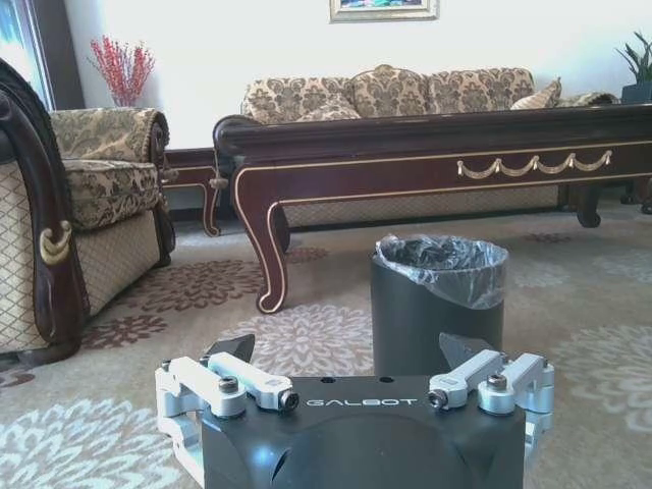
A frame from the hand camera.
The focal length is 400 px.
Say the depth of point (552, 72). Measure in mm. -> ~3106 millimetres.
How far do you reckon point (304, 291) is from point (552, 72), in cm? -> ~297.7 centimetres.
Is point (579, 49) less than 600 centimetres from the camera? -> Yes.
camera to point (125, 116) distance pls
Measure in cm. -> ~157.4 centimetres.
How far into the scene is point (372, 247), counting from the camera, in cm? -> ~186.1 centimetres.
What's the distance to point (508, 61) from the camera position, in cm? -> ~307.2 centimetres.
